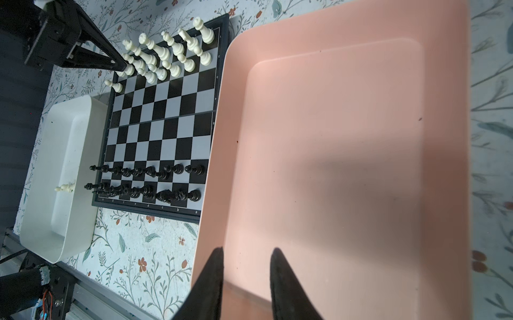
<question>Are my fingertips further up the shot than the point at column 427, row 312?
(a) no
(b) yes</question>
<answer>b</answer>
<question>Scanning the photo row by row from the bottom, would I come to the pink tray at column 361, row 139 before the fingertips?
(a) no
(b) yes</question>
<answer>a</answer>
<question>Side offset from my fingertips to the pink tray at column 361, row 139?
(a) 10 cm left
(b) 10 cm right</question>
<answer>b</answer>
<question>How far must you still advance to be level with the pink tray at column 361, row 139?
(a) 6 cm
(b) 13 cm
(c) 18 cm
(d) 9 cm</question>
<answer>d</answer>
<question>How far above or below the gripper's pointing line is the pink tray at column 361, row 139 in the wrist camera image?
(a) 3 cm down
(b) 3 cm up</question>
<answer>b</answer>
